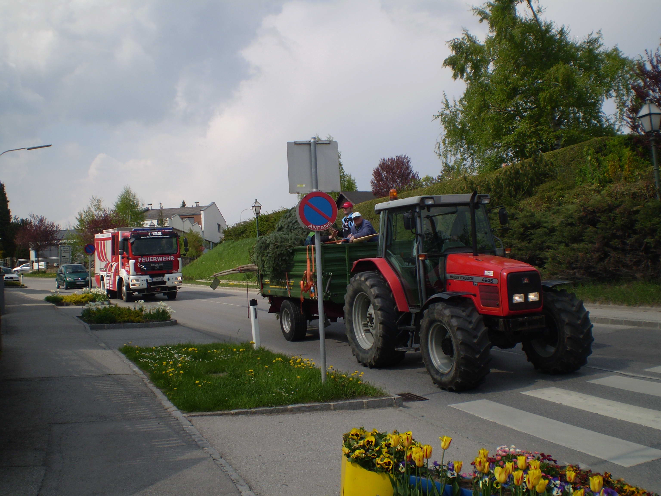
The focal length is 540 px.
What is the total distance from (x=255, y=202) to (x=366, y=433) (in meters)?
27.8

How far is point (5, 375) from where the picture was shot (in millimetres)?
7109

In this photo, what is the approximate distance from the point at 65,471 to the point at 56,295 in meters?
20.3

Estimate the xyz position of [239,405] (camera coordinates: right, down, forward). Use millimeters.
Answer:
(-983, 1693, 5801)

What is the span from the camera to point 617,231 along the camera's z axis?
1294cm

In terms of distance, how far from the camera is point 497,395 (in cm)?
632

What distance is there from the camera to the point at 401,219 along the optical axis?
26.2 feet

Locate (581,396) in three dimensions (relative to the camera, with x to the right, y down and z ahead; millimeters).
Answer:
(2846, 1681, 6102)

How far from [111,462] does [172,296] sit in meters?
21.0

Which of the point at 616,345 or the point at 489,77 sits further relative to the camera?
the point at 489,77

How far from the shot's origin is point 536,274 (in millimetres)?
6566

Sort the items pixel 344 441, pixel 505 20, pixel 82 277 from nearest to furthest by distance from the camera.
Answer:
pixel 344 441 → pixel 505 20 → pixel 82 277

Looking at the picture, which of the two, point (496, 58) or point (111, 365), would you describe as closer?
point (111, 365)

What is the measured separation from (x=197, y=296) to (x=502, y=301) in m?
21.2

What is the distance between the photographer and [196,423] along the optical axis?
5.36 metres

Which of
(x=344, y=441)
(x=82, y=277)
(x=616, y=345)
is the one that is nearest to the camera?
(x=344, y=441)

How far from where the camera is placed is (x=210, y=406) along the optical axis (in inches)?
226

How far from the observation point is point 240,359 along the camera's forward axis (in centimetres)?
809

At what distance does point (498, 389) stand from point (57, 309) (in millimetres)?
15986

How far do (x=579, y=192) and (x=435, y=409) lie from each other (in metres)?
12.7

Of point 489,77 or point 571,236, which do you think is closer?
point 571,236

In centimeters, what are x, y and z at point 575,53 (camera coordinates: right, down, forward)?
(1500, -1186, 3288)

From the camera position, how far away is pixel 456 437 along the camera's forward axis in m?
4.89
